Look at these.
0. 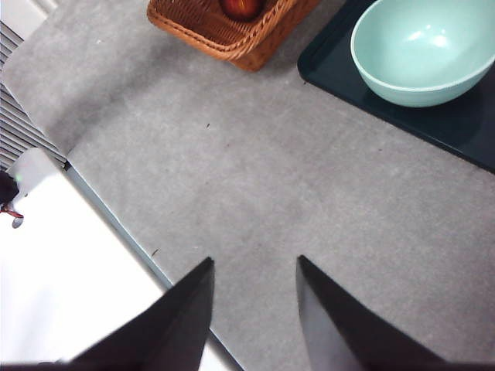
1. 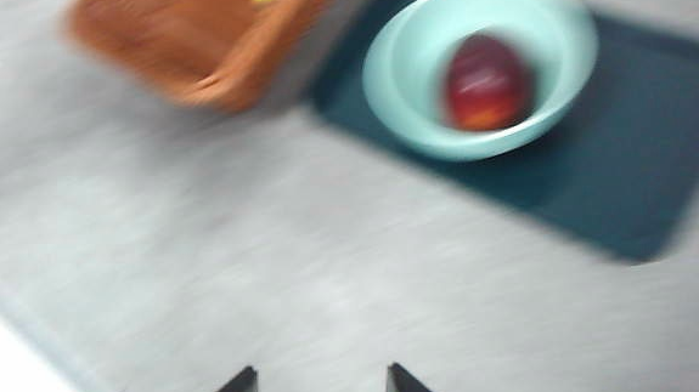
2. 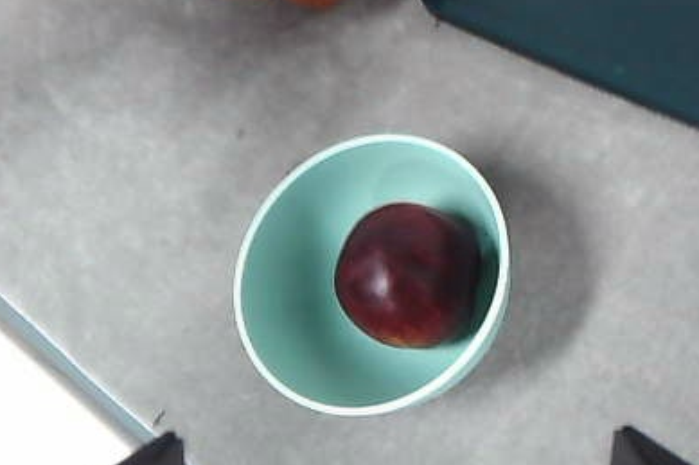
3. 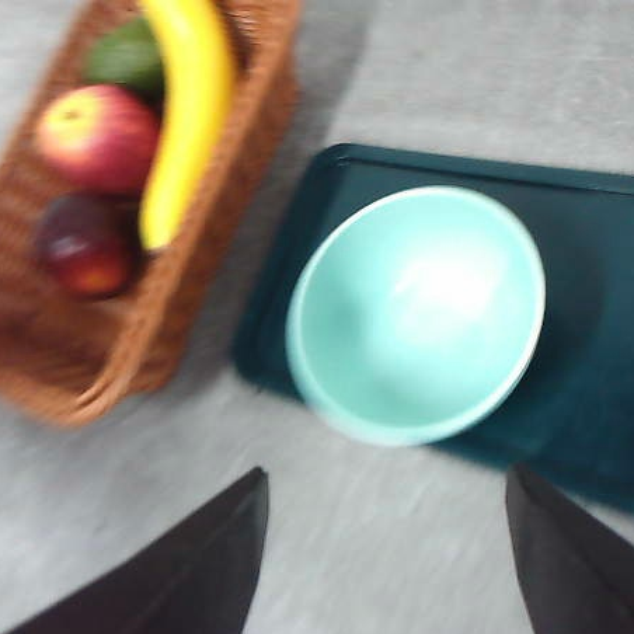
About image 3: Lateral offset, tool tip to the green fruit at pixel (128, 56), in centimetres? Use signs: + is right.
-16.4

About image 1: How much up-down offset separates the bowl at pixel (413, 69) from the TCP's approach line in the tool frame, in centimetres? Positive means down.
-5.3

